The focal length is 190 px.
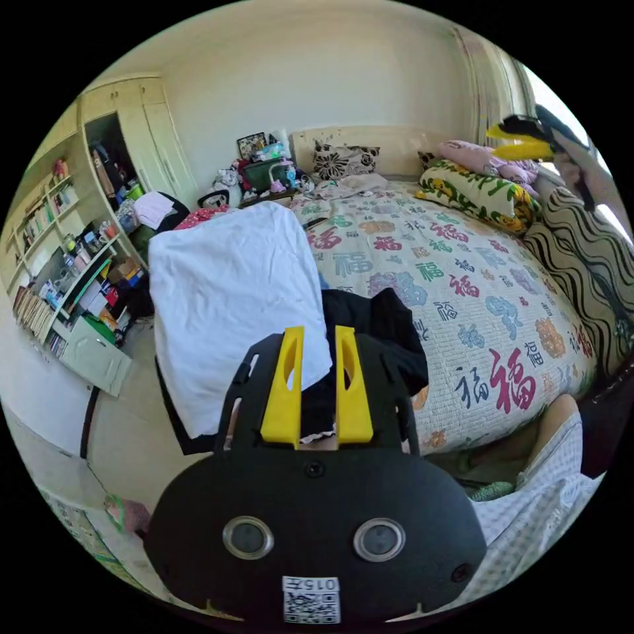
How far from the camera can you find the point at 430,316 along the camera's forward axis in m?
0.478

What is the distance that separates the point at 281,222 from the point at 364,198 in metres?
1.161

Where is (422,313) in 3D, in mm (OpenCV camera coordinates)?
(295, -30, 489)

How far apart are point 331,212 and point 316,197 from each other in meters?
0.412

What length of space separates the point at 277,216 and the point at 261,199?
1.611 meters

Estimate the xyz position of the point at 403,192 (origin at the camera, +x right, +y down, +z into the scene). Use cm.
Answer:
(66.4, -105.9, 119.0)

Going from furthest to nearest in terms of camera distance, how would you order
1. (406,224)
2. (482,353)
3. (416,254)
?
(406,224)
(416,254)
(482,353)

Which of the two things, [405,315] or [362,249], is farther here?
[362,249]

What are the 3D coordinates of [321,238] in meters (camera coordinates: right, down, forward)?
(0.004, -0.404, 0.828)

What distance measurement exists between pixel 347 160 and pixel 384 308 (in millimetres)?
1684

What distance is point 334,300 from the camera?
47.3cm

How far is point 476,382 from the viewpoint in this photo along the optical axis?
0.345 metres

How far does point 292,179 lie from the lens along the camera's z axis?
1466 mm

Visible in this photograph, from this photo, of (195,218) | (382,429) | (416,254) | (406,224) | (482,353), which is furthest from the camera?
(195,218)

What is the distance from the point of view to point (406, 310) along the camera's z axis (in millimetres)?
420

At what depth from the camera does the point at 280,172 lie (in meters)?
1.416

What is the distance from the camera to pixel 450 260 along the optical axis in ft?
1.993

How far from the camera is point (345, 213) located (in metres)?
0.996

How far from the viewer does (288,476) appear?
43 mm

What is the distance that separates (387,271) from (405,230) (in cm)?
36.6

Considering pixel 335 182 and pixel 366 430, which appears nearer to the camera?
pixel 366 430

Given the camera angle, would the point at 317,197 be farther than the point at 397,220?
Yes

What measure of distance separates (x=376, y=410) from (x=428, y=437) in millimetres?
383
